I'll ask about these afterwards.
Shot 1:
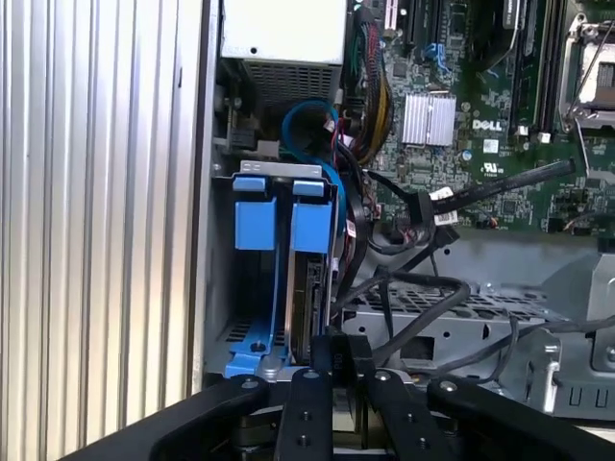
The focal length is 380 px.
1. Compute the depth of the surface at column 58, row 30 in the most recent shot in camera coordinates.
346 mm
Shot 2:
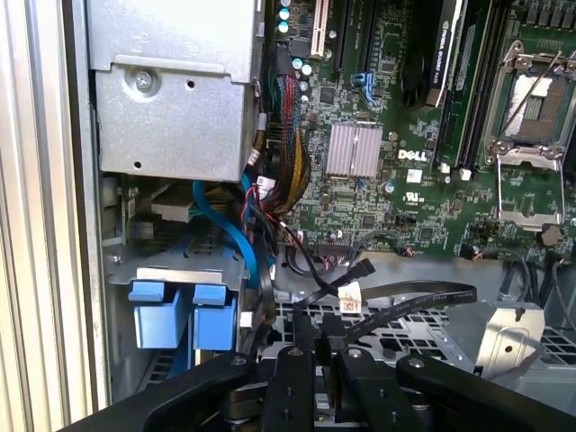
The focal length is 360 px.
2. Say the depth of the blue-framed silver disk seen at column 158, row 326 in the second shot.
191 mm
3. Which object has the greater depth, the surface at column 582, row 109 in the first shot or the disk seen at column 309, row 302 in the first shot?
the surface at column 582, row 109 in the first shot
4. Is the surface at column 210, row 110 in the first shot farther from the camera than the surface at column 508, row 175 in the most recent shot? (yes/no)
no
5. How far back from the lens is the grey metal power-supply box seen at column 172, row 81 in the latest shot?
149 mm
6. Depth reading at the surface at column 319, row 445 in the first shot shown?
79 mm
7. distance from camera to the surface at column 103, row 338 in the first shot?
368 mm
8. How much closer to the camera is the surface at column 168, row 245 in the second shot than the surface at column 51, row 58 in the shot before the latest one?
131 mm
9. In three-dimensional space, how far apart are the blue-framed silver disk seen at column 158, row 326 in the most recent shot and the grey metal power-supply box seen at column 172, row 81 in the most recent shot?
125 mm
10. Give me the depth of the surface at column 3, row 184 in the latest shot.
312 mm
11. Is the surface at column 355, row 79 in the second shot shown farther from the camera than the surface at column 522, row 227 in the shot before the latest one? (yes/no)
no
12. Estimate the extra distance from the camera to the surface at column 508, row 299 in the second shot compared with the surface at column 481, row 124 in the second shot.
74 mm
